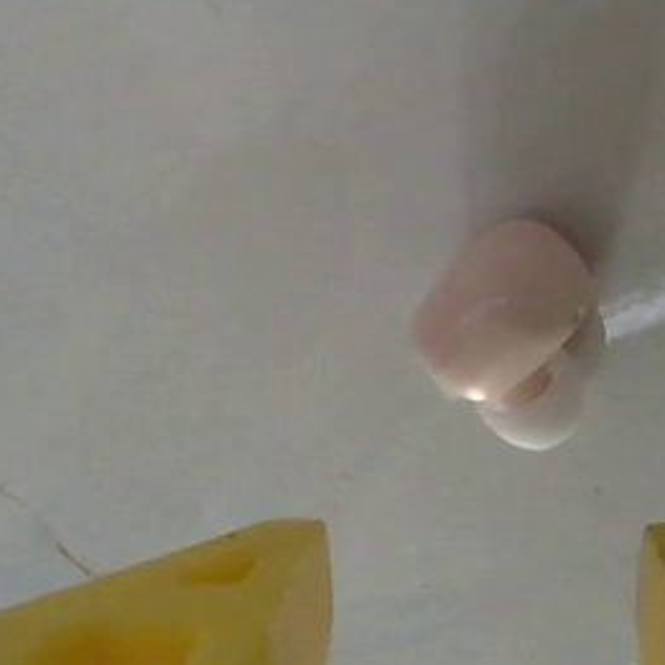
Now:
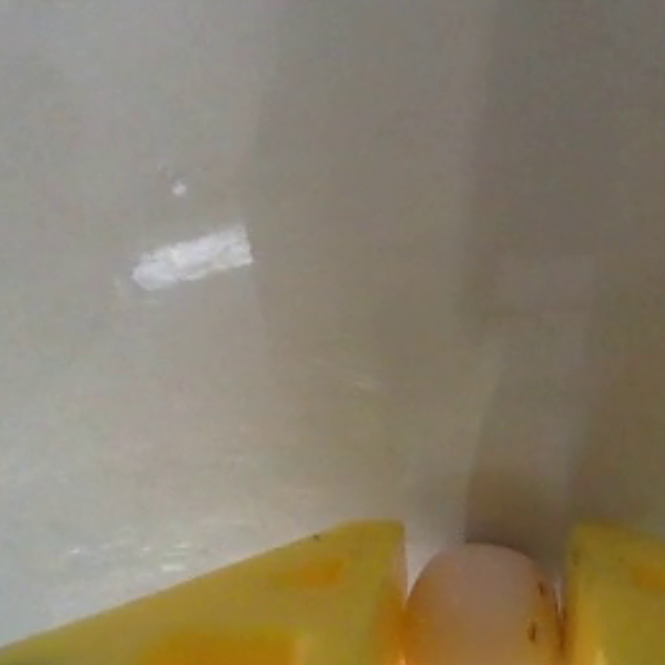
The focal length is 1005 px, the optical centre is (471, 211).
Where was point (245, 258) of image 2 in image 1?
[269, 69]
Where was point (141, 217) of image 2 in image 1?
[202, 48]
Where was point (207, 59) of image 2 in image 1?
out of view
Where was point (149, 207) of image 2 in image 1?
[205, 39]
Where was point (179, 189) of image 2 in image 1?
[220, 20]
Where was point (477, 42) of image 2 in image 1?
out of view
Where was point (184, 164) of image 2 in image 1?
out of view
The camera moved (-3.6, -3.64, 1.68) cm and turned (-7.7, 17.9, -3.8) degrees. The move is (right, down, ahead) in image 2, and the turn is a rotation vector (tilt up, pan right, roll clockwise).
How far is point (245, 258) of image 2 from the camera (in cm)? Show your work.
Match in image 1: (269, 69)
Lens distortion: small
Without the rotation = (269, 69) rotated by (7.7, -17.9, 3.8) degrees = (-88, -127)
Shift in y = -127 - 258 = -385 px
Pixels from centre = -127 - 211 = -338 px
Depth = (focal length * move down - pixels from centre * move ahead) / shift = (1005 * (-3.64) - (-338) * 1.68) / (-385) = (-3658.2 - (-567.84)) / (-385) = -3090.36 / (-385) = 8.0 cm
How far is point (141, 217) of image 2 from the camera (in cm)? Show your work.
Match in image 1: (202, 48)
Lens distortion: small
Without the rotation = (202, 48) rotated by (7.7, -17.9, 3.8) degrees = (-178, -165)
Shift in y = -165 - 217 = -382 px
Pixels from centre = -165 - 211 = -376 px
Depth = (focal length * move down - pixels from centre * move ahead) / shift = (1005 * (-3.64) - (-376) * 1.68) / (-382) = (-3658.2 - (-631.68)) / (-382) = -3026.52 / (-382) = 7.9 cm
